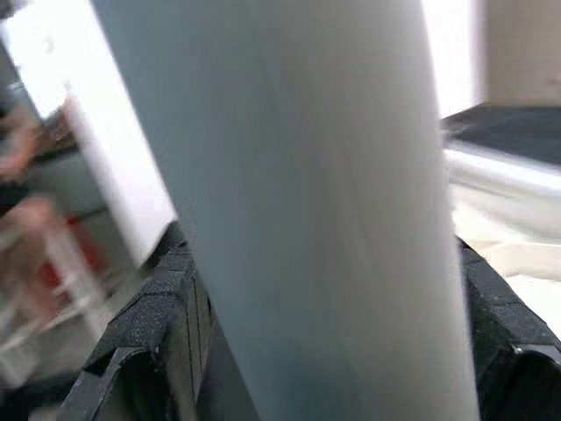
**How distant is point (x=498, y=275) from point (x=183, y=280) in centimetres? Round it. Leave out the unit.**
6

**Determine the distance from point (x=198, y=359) to point (x=282, y=119). Report lengths in centimetres. Round it. Leave out the unit.**
6

**Point (x=310, y=42) — depth in centimetres? Round it. Leave out the unit.**
4

